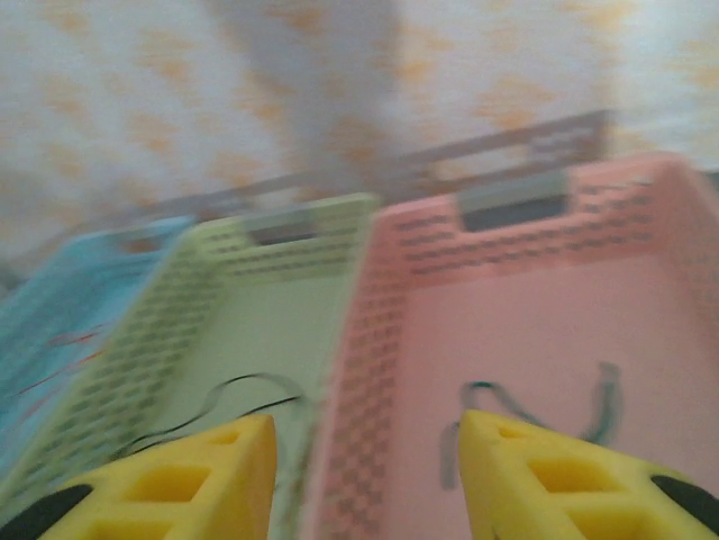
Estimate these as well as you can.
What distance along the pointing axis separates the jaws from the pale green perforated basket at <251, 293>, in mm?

330 mm

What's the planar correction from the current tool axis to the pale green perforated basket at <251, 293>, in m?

left by 0.118 m, down by 0.152 m

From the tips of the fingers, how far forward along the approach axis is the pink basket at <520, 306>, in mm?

214 mm

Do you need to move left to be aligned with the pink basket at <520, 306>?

no

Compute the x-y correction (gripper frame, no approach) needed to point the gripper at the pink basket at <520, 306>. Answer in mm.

right by 117 mm, down by 98 mm

